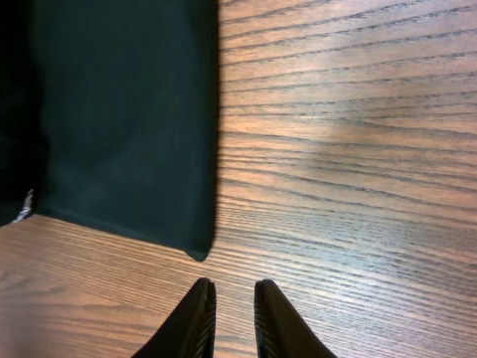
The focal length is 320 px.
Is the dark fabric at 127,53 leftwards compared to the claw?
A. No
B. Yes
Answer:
B
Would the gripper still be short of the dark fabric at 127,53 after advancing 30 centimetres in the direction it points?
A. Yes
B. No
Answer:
B
